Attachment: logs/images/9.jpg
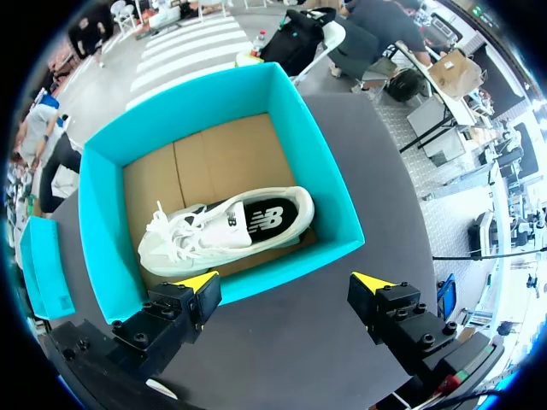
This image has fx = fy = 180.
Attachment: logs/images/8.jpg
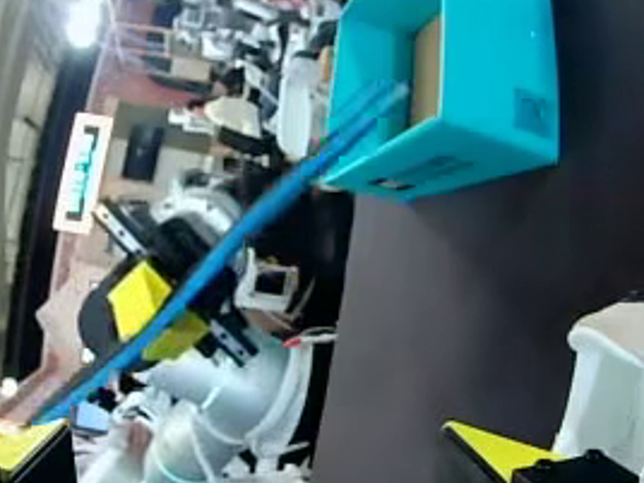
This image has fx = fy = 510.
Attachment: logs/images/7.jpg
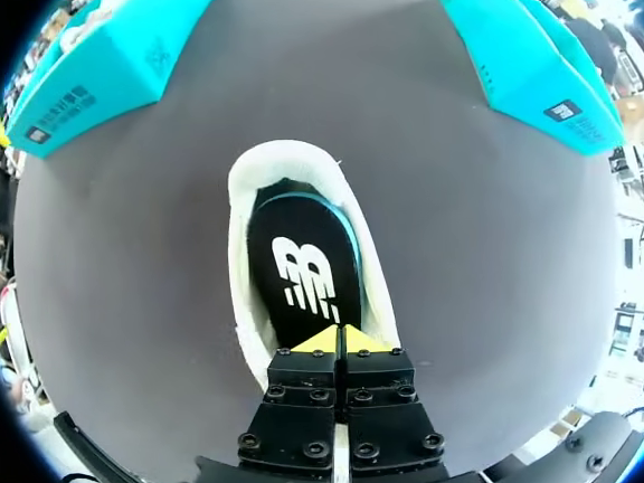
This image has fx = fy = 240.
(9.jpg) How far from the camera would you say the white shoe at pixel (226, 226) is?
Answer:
about 20.2 cm
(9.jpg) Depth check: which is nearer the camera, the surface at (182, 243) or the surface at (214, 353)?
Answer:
the surface at (182, 243)
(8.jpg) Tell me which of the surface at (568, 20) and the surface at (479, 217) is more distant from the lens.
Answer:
the surface at (479, 217)
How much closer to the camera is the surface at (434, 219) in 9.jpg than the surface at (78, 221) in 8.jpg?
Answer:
516.5 cm
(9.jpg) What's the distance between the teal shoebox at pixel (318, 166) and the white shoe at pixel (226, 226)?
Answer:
about 13.8 cm
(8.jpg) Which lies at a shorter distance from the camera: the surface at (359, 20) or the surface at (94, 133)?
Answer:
the surface at (359, 20)
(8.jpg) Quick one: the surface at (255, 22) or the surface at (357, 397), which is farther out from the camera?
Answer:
the surface at (255, 22)
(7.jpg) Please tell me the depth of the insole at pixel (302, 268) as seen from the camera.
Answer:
about 11.6 cm
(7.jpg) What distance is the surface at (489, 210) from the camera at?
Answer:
about 20.9 cm
